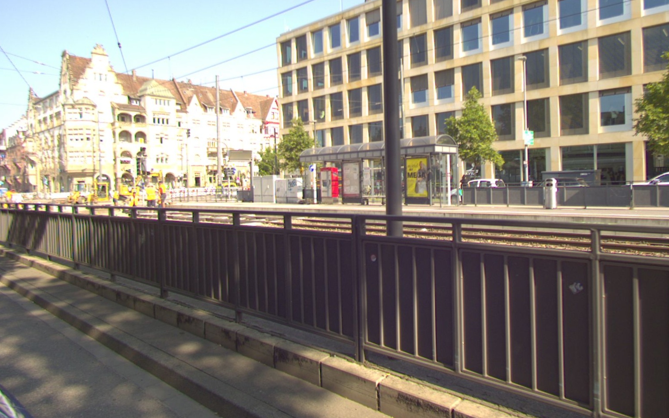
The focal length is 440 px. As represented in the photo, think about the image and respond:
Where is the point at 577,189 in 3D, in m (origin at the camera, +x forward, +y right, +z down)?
(15.47, 8.78, -0.70)

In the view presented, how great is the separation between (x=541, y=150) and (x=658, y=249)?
109 ft

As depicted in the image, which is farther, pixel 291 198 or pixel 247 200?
pixel 247 200

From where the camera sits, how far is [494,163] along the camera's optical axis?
2942 centimetres

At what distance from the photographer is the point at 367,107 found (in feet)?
120

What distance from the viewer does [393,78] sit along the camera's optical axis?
2791 mm

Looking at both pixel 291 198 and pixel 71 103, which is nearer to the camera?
pixel 291 198

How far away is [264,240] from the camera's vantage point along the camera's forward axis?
8885 mm

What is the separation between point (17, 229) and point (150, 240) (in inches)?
235

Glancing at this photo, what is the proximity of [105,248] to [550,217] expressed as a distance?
5.62m

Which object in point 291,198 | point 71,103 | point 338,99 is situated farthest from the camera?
point 71,103

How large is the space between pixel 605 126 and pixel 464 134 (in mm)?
10566

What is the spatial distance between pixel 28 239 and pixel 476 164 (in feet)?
88.9

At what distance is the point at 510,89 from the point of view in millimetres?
34798

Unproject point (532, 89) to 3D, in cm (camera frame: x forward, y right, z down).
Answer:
(3358, 1565, -914)

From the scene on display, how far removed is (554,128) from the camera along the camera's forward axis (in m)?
32.4

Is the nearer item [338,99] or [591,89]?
[591,89]

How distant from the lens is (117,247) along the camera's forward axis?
570 cm

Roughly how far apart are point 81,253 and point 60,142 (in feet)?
287

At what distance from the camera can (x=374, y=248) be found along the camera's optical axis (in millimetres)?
7106

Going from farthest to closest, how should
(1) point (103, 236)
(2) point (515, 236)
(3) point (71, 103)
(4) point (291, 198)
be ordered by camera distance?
1. (3) point (71, 103)
2. (4) point (291, 198)
3. (2) point (515, 236)
4. (1) point (103, 236)

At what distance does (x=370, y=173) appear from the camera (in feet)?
72.5

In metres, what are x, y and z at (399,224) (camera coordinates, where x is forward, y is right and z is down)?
(15.76, 2.38, 0.53)
